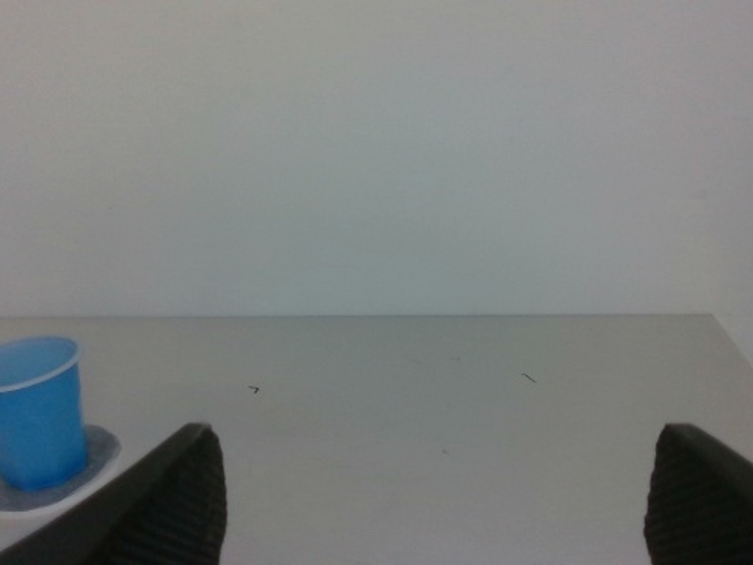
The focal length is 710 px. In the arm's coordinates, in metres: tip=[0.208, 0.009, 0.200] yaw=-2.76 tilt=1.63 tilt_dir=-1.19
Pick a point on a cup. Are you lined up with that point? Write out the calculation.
Cup: pixel (25, 408)
Going straight down, the gripper lands: below the image
Offset right in the image ≈ -0.229 m
Offset up in the image ≈ 0.256 m
Image right, in the arm's axes = (cos(yaw), sin(yaw)) = (cos(-2.76), sin(-2.76)) = (-0.928, -0.372)
Image up, in the arm's axes = (-sin(yaw), cos(yaw)) = (0.372, -0.928)
Move = offset right × image right + offset up × image up = -0.229 × (-0.928, -0.372) + 0.256 × (0.372, -0.928) = (0.308, -0.152) m
Target = tip + move = (0.208, 0.009) + (0.308, -0.152) = (0.516, -0.143) m
Distance to move = √(0.308² + (-0.152)²) = 0.343 m
Lined up (within 0.02 m)? 0.343 ≥ 0.02, so no
